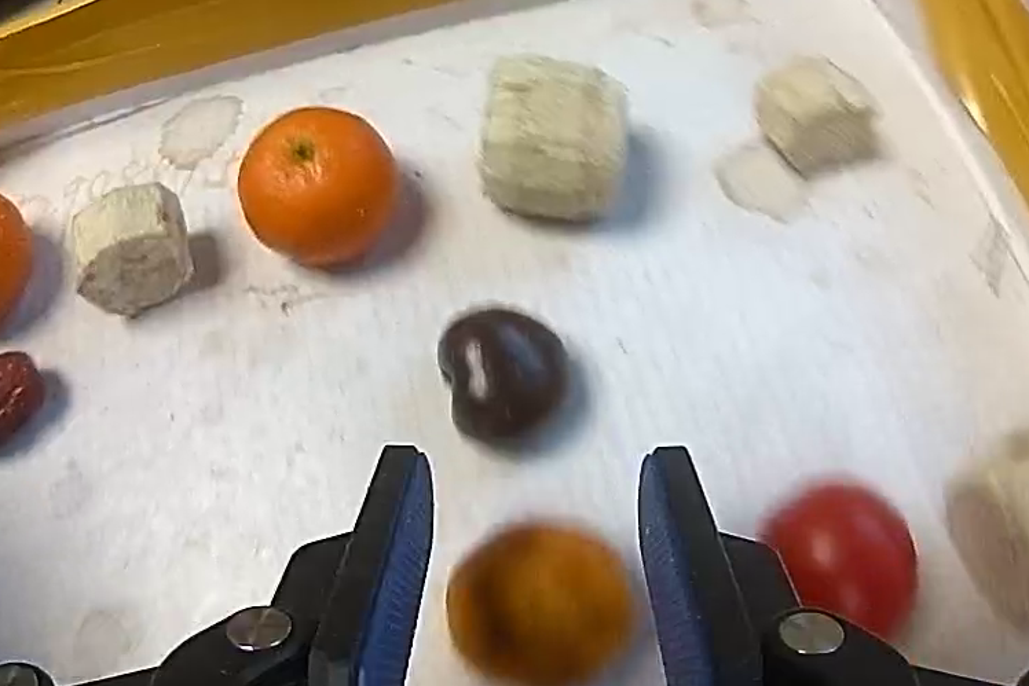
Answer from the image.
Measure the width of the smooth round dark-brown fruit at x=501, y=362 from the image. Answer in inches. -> Looks like 0.9 in.
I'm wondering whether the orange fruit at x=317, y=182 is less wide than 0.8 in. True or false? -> false
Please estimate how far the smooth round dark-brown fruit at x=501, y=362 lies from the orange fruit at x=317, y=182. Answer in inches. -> Around 2.1 in, point to point.
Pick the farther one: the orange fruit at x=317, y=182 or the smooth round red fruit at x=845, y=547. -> It would be the orange fruit.
